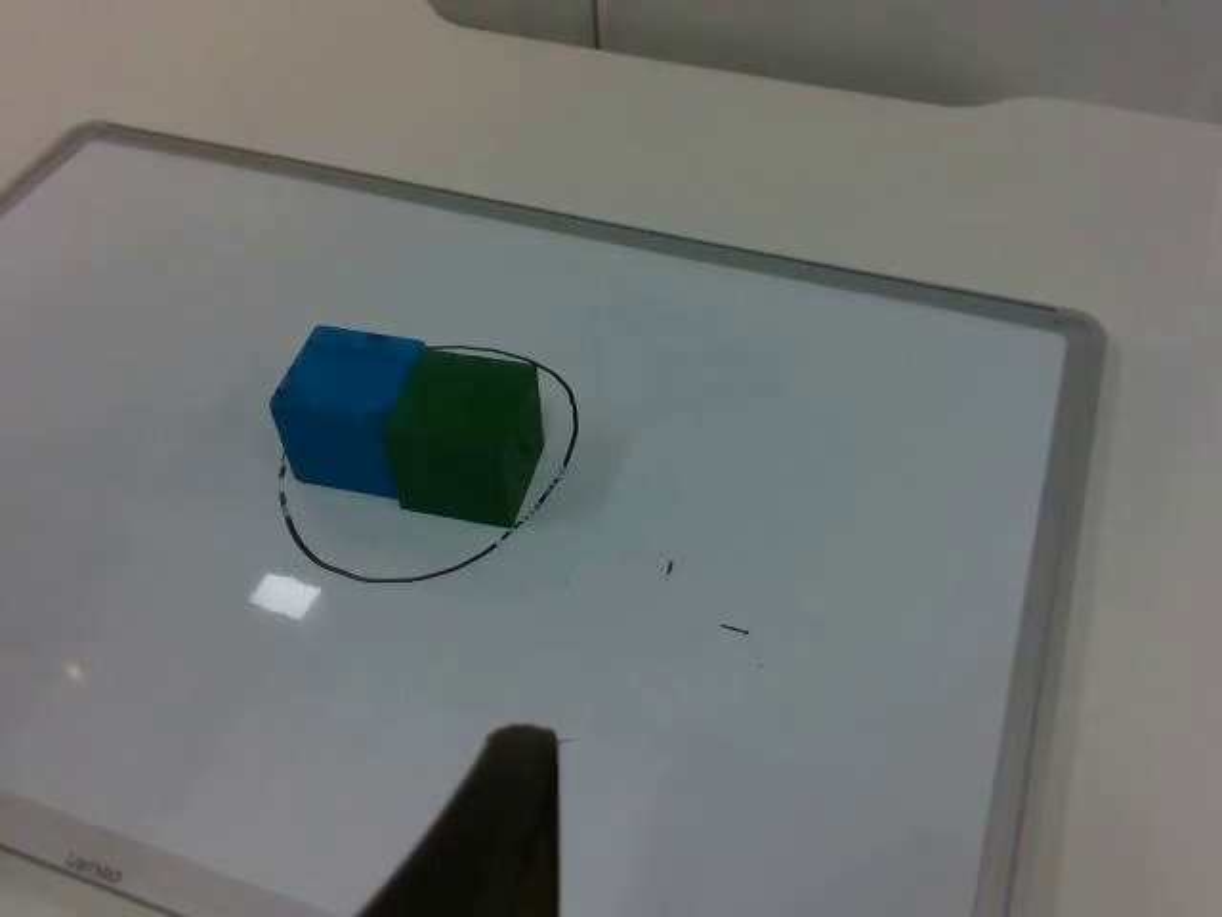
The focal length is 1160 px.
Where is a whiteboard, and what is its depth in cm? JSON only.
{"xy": [829, 463], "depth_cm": 49.5}
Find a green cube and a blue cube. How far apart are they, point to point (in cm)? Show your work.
Green cube: at (464, 430), depth: about 44.4 cm
Blue cube: at (333, 402), depth: about 45.5 cm
Offset in the image plane: about 5.4 cm
Depth offset = 45.5 - 44.4 = 1.1 cm
Straight-line distance = sqrt(offset in the image plane^2 + depth offset^2) = sqrt(5.4^2 + 1.1^2) = 5.5 cm
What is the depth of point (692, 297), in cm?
57.4
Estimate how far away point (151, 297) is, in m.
0.583
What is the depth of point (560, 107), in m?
0.701
